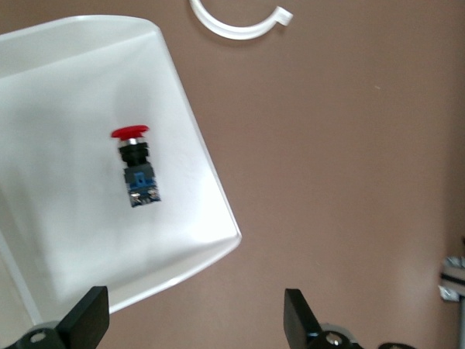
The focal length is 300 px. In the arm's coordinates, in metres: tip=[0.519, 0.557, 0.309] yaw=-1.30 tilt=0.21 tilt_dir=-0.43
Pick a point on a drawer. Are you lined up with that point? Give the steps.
Drawer: at (70, 84)
Where the gripper would land: (187, 247)
Offset right in the image ≈ -0.123 m
Offset up in the image ≈ 0.176 m
Image right, in the arm's axes = (cos(yaw), sin(yaw)) = (cos(-1.30), sin(-1.30)) = (0.267, -0.964)
Image up, in the arm's axes = (-sin(yaw), cos(yaw)) = (0.964, 0.267)
Move = offset right × image right + offset up × image up = -0.123 × (0.267, -0.964) + 0.176 × (0.964, 0.267) = (0.137, 0.166) m
Goal = tip + move = (0.519, 0.557) + (0.137, 0.166) = (0.656, 0.723) m
Length of the move = √(0.137² + 0.166²) = 0.215 m
Lined up (within 0.02 m)? 0.215 ≥ 0.02, so no
